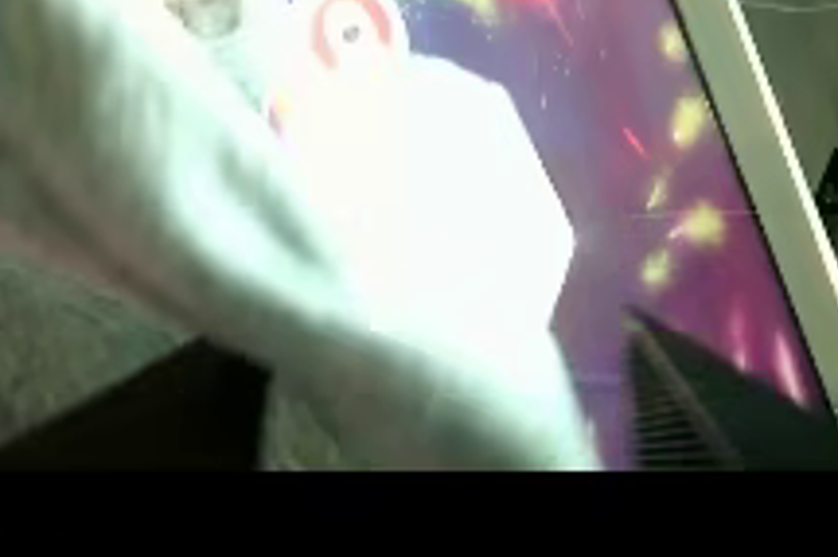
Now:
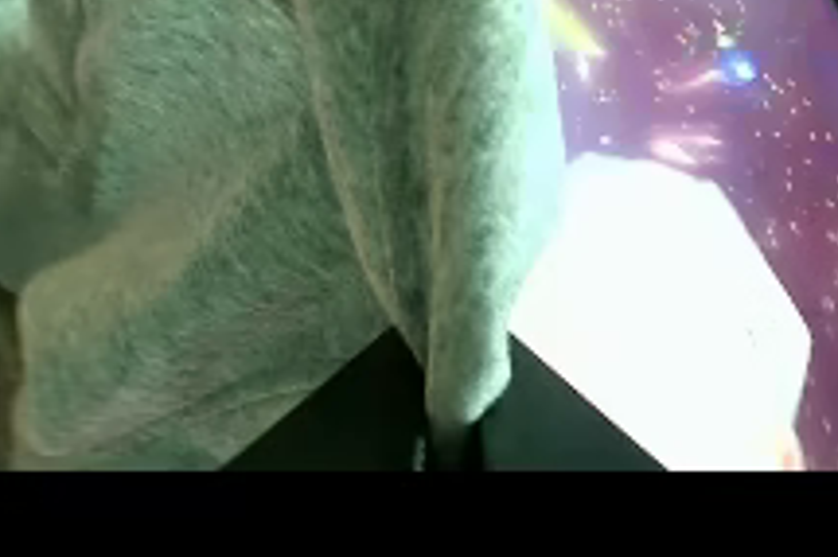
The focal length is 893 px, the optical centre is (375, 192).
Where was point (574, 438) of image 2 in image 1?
on the gripper
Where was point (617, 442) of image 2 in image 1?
on the gripper
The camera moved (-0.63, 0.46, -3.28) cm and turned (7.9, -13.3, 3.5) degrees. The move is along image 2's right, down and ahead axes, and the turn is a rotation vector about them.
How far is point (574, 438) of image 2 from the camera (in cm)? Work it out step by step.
Match in image 1: it moves with the camera, so can't triangulate
Estimated depth ≈ 11.1 cm
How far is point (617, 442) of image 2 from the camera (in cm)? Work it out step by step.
Match in image 1: it moves with the camera, so can't triangulate
Estimated depth ≈ 11.1 cm
